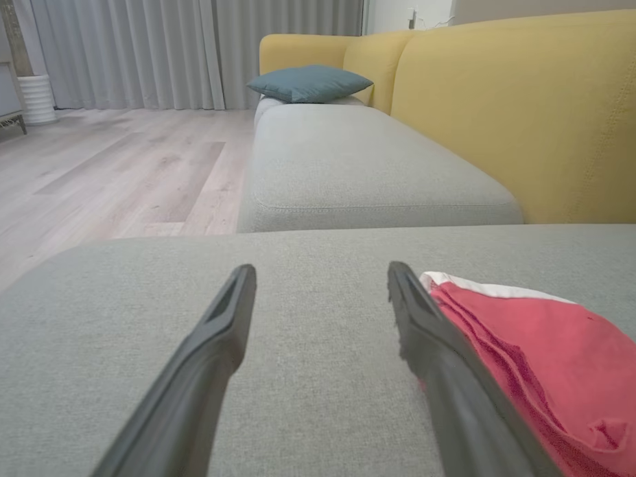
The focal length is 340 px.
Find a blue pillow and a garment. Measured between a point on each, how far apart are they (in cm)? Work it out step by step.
Blue pillow: at (315, 83), depth ≈ 156.4 cm
Garment: at (558, 378), depth ≈ 16.8 cm
Offset in the image plane ≈ 83.9 cm
Depth offset = 156.4 - 16.8 = 139.6 cm
Distance = √(offset in the image plane² + depth offset²) = √(83.9² + 139.6²) = 162.9 cm
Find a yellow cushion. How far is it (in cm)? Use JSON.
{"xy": [589, 103], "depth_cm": 55.2}
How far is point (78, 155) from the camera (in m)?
1.931
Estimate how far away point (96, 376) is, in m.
0.231
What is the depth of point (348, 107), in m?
1.426
